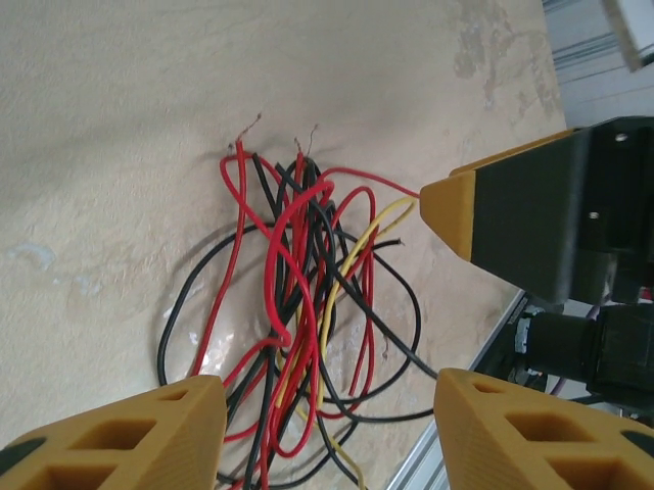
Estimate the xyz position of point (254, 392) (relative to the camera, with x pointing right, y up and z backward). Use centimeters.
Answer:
(-3.8, -8.4, -22.1)

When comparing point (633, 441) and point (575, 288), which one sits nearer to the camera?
point (633, 441)

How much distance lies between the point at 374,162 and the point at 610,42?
43.2 centimetres

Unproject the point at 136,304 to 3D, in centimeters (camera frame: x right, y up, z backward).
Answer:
(-8.5, -2.9, -18.1)

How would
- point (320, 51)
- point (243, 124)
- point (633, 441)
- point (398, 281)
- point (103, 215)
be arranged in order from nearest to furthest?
point (633, 441), point (103, 215), point (243, 124), point (320, 51), point (398, 281)

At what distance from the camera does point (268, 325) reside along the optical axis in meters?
0.226

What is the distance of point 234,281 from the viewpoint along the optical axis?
0.213 metres

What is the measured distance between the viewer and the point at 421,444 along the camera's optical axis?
0.321 metres

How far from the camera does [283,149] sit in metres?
0.232

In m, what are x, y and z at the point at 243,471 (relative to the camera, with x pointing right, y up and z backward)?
(-0.044, -0.126, -0.217)

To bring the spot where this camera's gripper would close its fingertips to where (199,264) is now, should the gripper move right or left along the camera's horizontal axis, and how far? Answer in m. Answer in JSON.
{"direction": "left", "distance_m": 0.061}

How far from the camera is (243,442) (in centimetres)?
21.7

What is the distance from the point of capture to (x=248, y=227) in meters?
0.214

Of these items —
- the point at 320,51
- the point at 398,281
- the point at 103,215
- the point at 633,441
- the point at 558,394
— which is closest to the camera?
the point at 633,441

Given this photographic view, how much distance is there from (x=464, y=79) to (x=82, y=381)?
0.360 meters

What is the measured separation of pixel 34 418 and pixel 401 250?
0.235 metres

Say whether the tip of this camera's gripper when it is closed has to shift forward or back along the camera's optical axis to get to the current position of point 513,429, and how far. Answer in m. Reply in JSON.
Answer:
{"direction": "back", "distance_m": 0.030}

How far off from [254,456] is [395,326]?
141 millimetres

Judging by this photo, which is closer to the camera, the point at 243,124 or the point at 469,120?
the point at 243,124

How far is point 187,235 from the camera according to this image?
0.196m

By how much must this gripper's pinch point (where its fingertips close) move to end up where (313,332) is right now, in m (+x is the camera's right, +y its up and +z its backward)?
(-0.006, -0.011, -0.105)

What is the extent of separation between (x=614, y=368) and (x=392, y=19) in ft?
1.090

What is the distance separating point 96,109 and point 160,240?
63mm

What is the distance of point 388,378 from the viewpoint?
0.294m

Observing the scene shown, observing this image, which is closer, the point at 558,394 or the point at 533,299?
the point at 533,299

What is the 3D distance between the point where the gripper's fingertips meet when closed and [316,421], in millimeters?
174

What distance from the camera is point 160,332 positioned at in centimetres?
18.8
